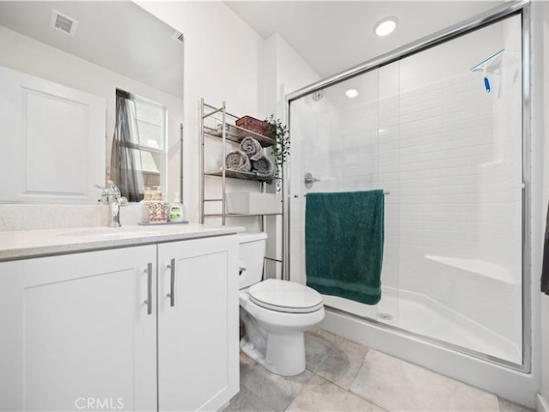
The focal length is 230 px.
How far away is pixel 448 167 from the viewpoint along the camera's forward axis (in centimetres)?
184

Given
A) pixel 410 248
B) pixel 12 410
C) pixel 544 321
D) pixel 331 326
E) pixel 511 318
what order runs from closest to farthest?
pixel 12 410
pixel 544 321
pixel 511 318
pixel 331 326
pixel 410 248

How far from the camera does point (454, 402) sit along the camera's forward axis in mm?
1054

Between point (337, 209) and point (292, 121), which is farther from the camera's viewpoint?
point (292, 121)

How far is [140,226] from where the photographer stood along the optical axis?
1204 millimetres

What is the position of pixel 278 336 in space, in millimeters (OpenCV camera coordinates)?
(27, 714, 1286)

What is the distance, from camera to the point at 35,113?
0.98 meters

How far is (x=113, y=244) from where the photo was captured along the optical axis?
2.26 ft

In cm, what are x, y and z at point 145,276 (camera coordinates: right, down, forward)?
(-40, 22, 75)

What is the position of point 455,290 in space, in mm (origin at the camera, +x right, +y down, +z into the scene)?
(1335, 621, 1677)

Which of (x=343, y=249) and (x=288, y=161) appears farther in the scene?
(x=288, y=161)

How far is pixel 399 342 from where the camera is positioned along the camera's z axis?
1.37m

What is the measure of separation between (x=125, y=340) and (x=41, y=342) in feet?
0.62

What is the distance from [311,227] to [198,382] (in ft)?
3.67

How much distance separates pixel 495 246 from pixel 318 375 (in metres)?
1.42

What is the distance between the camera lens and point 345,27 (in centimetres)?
185

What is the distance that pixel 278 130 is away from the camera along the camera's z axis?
1879mm

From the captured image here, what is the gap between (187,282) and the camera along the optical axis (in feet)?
2.78

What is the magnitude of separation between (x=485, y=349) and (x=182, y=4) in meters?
2.66

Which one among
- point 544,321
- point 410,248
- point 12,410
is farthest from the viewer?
point 410,248

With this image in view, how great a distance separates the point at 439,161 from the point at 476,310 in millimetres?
1133

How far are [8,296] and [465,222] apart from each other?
2.41 metres

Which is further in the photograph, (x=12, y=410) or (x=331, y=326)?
(x=331, y=326)
